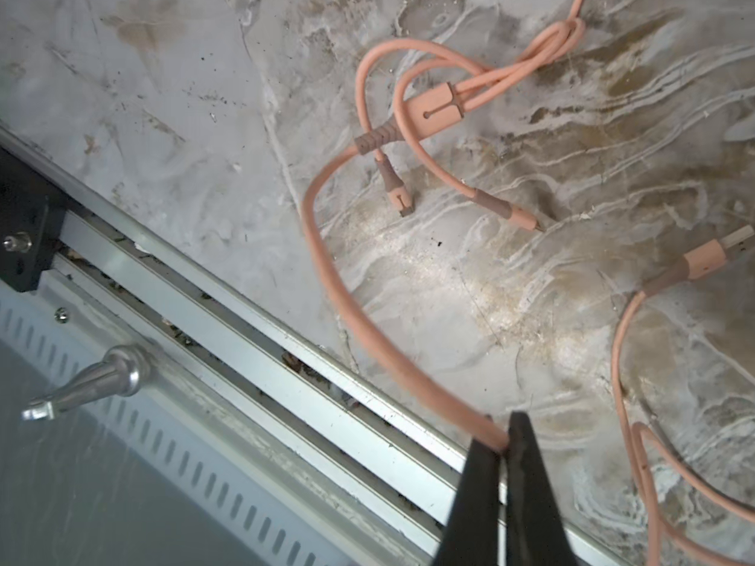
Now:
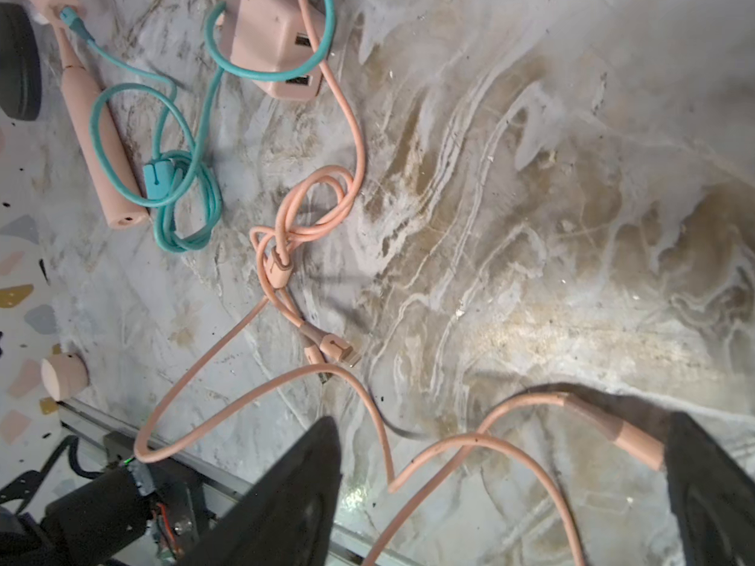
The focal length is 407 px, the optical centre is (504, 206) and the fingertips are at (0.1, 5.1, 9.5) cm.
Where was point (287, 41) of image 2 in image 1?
out of view
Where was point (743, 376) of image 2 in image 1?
out of view
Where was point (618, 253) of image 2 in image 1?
out of view
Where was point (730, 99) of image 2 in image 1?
out of view
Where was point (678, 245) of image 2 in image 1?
out of view
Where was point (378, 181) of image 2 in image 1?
[569, 54]
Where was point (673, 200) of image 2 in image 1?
out of view
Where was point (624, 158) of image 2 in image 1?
out of view
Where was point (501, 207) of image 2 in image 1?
[688, 158]
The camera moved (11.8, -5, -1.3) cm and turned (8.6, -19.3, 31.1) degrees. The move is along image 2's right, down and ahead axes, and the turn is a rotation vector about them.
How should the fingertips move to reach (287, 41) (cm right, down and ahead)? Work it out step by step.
Match in image 1: out of view, so can't triangulate
Estimated depth ≈ 17.9 cm
Right of the camera ≈ -9.6 cm
Down from the camera ≈ -6.7 cm
From the fingertips = (right, down, depth) - fingertips = (-9.6, -6.7, 17.9) - (0.1, 5.1, 9.5) = (-9.7, -11.8, 8.4) cm
Is that point where the fingertips would close? no
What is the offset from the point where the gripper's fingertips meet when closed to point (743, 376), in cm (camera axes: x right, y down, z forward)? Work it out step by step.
Match in image 1: out of view, so can't triangulate
Estimated depth ≈ 12.4 cm
Right of the camera ≈ 7.3 cm
Down from the camera ≈ 4.8 cm
From the fingertips = (right, down, depth) - fingertips = (7.3, 4.8, 12.4) - (0.1, 5.1, 9.5) = (7.2, -0.3, 2.9) cm
Is that point where the fingertips would close? no
